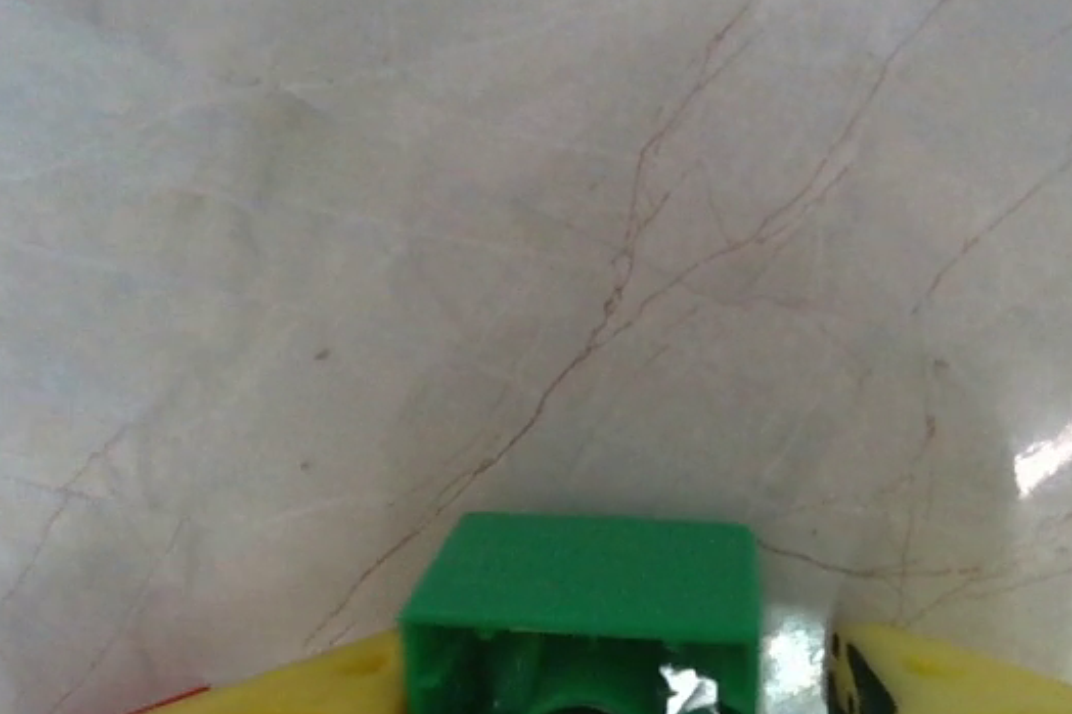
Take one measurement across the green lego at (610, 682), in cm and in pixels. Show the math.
True size: about 3.2 cm
Edge pixels: (408, 682), (757, 682)
Size in pixels = 757 - 408 = 349 px
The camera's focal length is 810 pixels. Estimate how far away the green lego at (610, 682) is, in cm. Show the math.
Depth = focal length * true size / size in pixels = 810 * 3.2 / 349 = 7.4 cm
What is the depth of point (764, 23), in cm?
7.5
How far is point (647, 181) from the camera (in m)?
0.080
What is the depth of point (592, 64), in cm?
7.8
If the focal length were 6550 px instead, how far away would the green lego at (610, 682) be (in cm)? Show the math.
Depth = focal length * true size / size in pixels = 6550 * 3.2 / 349 = 60.1 cm
